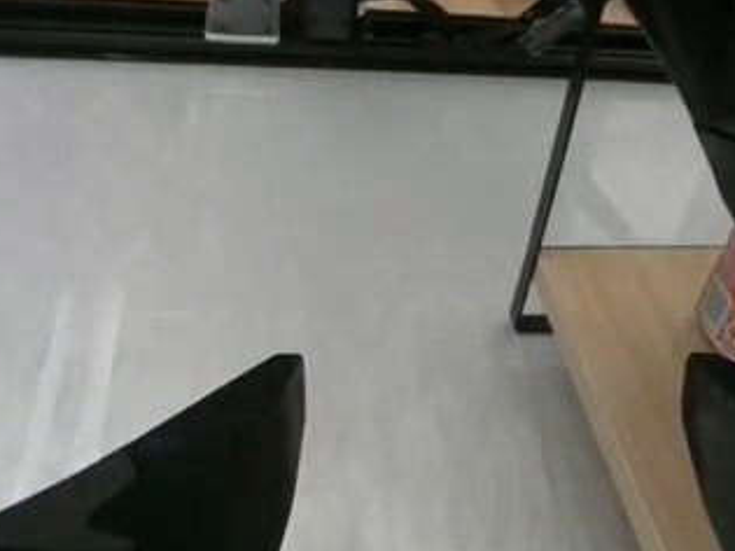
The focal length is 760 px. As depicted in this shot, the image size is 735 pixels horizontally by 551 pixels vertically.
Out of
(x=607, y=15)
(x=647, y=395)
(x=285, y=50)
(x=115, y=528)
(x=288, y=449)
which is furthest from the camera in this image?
(x=607, y=15)

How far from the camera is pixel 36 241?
0.37 metres

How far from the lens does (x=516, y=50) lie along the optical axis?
55.6 cm

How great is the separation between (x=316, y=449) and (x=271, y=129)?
240 mm

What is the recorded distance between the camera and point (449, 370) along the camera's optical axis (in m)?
0.33

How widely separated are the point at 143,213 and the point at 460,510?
0.22 meters

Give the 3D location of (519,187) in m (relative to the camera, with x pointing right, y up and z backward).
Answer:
(0.091, 0.052, -0.445)

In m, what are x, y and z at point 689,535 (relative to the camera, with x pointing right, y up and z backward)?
(0.097, -0.078, -0.222)

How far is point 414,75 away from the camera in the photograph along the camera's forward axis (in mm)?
545

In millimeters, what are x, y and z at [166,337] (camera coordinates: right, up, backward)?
(-86, -26, -332)

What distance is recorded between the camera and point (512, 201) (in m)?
0.43

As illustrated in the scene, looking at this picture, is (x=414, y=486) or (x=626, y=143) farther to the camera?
(x=626, y=143)

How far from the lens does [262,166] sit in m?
0.44

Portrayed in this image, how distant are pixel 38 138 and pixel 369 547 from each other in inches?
12.24

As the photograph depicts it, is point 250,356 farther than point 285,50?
No

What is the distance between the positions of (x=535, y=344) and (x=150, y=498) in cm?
29.6

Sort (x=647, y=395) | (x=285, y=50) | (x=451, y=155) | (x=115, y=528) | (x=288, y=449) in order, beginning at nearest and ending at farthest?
(x=115, y=528)
(x=288, y=449)
(x=647, y=395)
(x=451, y=155)
(x=285, y=50)

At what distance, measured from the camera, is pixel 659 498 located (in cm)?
23.2

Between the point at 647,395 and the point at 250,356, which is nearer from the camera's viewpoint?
the point at 647,395

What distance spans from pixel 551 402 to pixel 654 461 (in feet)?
0.26

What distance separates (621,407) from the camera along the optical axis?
0.855 ft

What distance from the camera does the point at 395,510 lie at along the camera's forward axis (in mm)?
276

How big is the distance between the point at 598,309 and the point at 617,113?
279 mm
